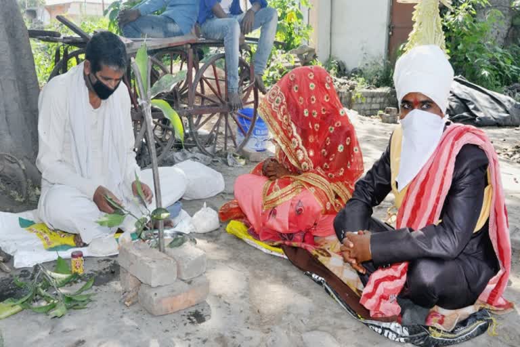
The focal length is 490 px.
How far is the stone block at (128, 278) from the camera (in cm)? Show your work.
Edges: (119, 267), (140, 284)
True size ≈ 13.7 cm
Size in pixels = √((140 − 119)² + (284 − 267)²) = 27 px
Distance from the camera = focal length × true size ÷ size in pixels = 490 × 13.7 ÷ 27 = 248.6 cm
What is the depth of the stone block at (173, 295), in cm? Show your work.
Edges: (138, 301), (209, 291)
True size ≈ 34.4 cm
Size in pixels = √((209 − 138)² + (301 − 291)²) = 72 px
Distance from the camera = focal length × true size ÷ size in pixels = 490 × 34.4 ÷ 72 = 234.1 cm
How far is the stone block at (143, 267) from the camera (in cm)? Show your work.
Edges: (119, 249), (176, 279)
True size ≈ 30.9 cm
Size in pixels = √((176 − 119)² + (279 − 249)²) = 64 px
Distance from the camera = focal length × true size ÷ size in pixels = 490 × 30.9 ÷ 64 = 236.6 cm
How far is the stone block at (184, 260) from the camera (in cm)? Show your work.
Edges: (182, 244), (198, 276)
True size ≈ 17.7 cm
Size in pixels = √((198 − 182)² + (276 − 244)²) = 36 px
Distance from the camera = focal length × true size ÷ size in pixels = 490 × 17.7 ÷ 36 = 240.9 cm
